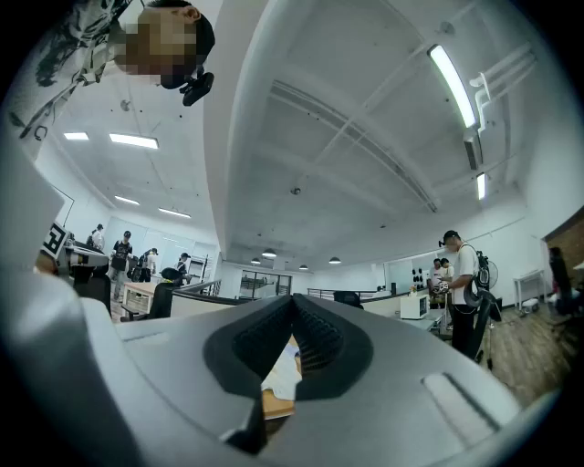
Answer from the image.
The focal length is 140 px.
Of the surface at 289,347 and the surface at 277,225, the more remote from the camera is the surface at 277,225.
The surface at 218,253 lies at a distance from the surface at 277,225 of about 2.64 m.
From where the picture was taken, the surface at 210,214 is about 5.16 m away.
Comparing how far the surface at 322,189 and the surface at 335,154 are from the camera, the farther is the surface at 322,189.
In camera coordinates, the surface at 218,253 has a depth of 5.10 m.
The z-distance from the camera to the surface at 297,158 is 2.63 m.
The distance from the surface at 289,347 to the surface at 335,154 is 2.95 m.
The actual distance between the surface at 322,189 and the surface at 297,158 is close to 1.12 m.
